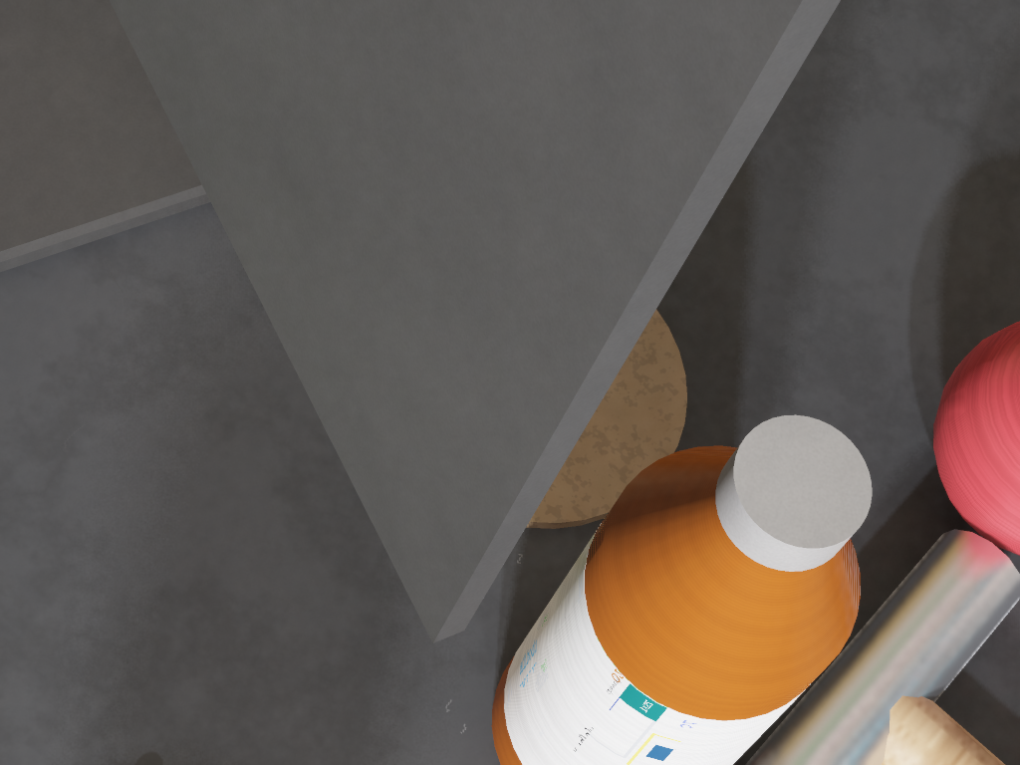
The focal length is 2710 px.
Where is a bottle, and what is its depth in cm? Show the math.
Pixel: (694, 607)
Edge pixels: (587, 543), (806, 687)
Span in pixels = √((806 - 587)² + (687 - 543)²) = 262 px
Real span ≈ 5.9 cm
Distance from the camera = focal length × real span / span in pixels = 2710 × 5.9 / 262 = 61.0 cm
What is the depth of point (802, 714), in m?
0.694
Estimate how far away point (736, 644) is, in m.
0.581
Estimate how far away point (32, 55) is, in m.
0.739
